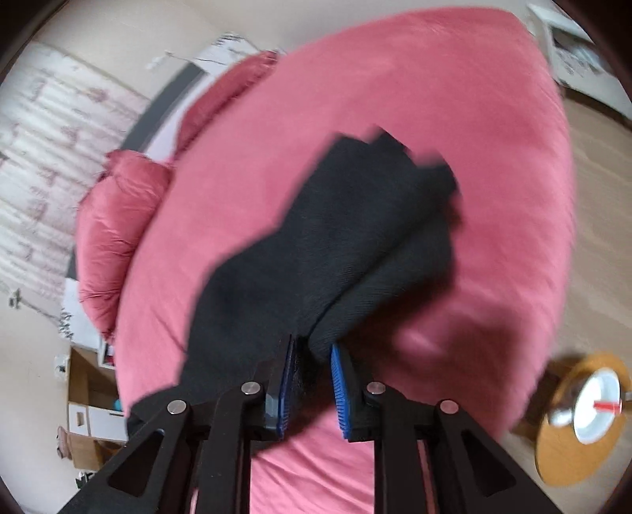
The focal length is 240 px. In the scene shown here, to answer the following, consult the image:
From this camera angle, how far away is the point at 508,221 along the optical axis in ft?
0.501

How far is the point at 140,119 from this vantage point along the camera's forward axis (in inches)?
46.22

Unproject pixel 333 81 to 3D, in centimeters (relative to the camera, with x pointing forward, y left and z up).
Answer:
(40.9, -5.3, 42.9)

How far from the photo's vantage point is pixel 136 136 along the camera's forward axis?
3.980 ft

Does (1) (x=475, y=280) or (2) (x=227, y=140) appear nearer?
(1) (x=475, y=280)

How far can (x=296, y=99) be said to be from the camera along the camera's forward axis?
1.541ft

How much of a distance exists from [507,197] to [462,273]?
0.296 feet

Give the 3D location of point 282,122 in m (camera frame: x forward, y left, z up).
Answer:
(0.454, 0.059, 0.332)

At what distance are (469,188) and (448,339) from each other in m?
0.142

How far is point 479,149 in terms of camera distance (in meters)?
0.184

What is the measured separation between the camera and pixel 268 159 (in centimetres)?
42.0

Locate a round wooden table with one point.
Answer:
[563, 454]

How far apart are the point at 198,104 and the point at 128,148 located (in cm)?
78.3

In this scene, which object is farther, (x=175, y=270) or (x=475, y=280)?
(x=175, y=270)

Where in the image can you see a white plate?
(586, 410)

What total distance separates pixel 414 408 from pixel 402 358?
0.121 m

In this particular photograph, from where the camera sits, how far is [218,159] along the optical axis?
614mm

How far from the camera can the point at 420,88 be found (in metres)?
0.259

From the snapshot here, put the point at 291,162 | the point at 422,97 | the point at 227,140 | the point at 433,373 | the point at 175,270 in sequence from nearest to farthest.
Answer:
the point at 433,373 < the point at 422,97 < the point at 291,162 < the point at 175,270 < the point at 227,140
